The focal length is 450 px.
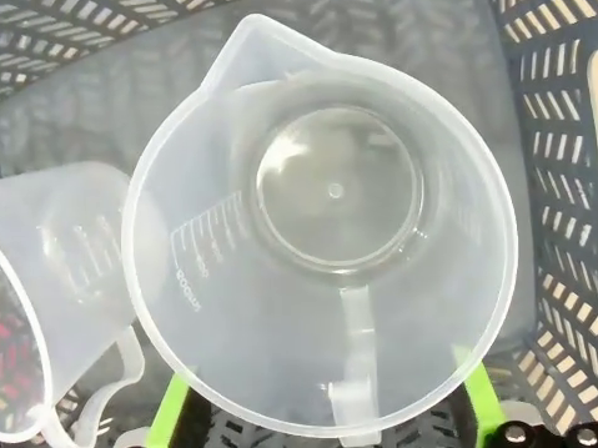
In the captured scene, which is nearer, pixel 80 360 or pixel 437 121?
pixel 437 121

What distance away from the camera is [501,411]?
0.101 meters

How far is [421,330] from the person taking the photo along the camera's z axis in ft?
0.432

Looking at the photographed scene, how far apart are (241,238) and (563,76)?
0.144 metres

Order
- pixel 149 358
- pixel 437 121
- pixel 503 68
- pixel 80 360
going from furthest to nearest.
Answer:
pixel 149 358, pixel 503 68, pixel 80 360, pixel 437 121

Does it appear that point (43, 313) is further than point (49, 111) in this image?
No

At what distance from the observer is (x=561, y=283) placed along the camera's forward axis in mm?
181

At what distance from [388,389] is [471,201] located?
0.183ft

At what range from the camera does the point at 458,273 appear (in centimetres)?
12.9

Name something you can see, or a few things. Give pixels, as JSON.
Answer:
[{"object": "upright beaker", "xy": [331, 224]}]

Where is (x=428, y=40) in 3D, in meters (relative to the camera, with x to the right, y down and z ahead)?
(0.059, -0.084, 0.190)

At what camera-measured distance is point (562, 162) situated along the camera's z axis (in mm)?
160

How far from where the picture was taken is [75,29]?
17.1 centimetres

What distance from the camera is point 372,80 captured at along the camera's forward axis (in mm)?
94

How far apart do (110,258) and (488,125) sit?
17.5 centimetres

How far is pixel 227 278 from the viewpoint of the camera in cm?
16.0

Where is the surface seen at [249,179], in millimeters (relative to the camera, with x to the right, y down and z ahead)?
(-23, -21, 206)

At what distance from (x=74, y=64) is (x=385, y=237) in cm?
18.4
